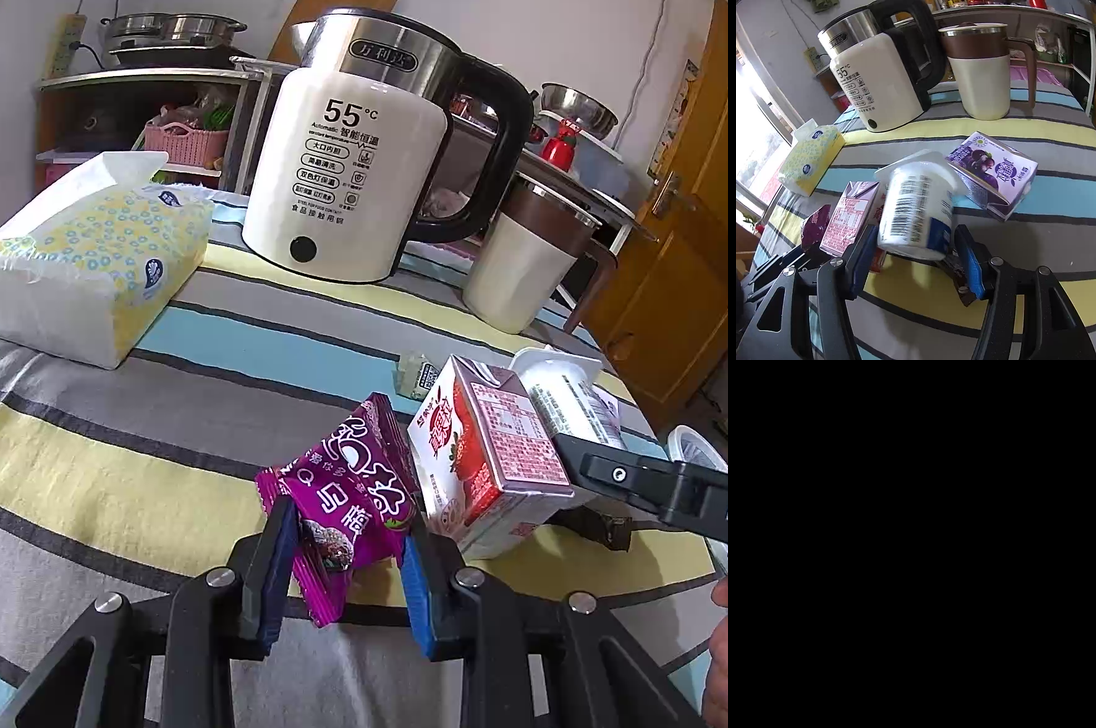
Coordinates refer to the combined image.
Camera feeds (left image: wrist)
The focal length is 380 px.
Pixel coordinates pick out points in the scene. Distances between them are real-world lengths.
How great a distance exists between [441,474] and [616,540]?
14.0cm

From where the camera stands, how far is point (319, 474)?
0.351 feet

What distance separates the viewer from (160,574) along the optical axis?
0.317ft

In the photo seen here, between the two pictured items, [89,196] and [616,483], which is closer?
[616,483]

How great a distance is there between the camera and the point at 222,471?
137mm

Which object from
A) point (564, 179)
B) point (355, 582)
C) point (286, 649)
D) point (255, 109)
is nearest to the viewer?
point (286, 649)

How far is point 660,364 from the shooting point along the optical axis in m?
1.20

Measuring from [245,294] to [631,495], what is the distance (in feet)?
0.78

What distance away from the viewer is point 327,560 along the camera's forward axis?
0.10m

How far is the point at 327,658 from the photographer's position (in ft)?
0.31

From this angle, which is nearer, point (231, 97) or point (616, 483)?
point (616, 483)

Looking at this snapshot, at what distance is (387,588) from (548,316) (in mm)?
401

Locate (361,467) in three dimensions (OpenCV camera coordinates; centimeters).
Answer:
(-0.1, 2.9, 10.3)

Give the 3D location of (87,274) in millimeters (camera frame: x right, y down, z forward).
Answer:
(-116, -42, 127)

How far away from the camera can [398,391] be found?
0.688 ft

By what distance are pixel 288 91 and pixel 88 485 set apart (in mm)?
279

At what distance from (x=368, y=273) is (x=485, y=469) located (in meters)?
0.22

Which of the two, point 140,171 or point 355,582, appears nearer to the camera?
point 355,582

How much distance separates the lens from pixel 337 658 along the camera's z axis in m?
0.10

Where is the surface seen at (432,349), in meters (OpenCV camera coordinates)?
(0.047, -0.010, 0.263)

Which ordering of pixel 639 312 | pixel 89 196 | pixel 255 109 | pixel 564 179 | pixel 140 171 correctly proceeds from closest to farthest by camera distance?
pixel 89 196 → pixel 140 171 → pixel 255 109 → pixel 564 179 → pixel 639 312

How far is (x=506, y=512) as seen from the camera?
0.12 metres

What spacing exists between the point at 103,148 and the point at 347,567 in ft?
4.04
